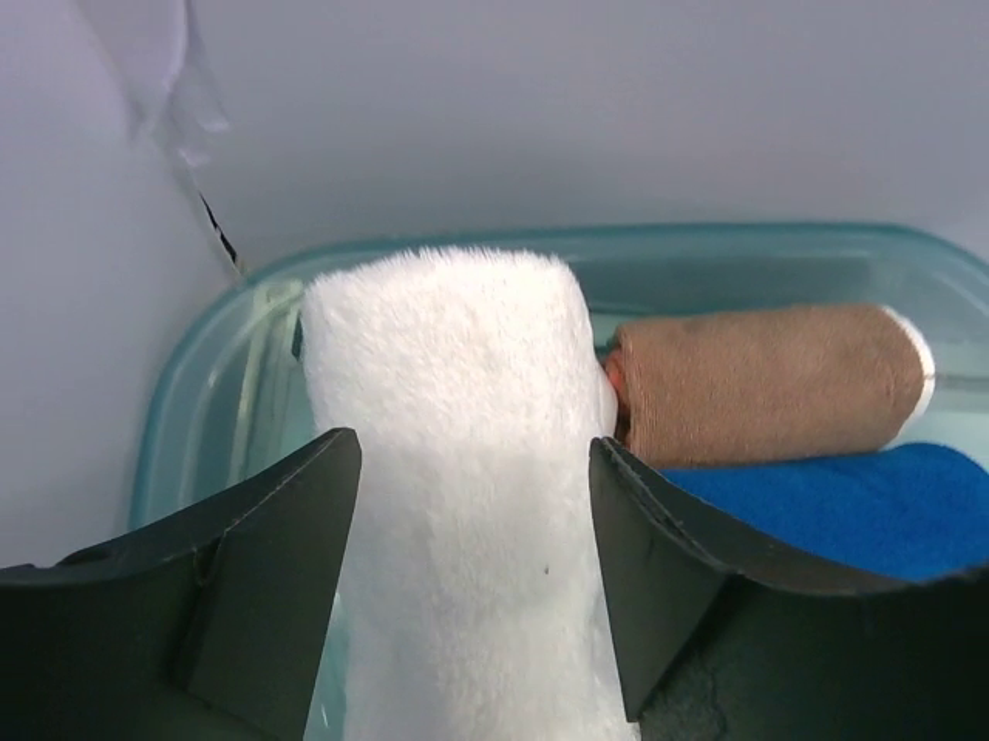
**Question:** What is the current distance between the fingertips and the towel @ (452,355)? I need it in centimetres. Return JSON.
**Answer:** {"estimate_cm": 5.5}

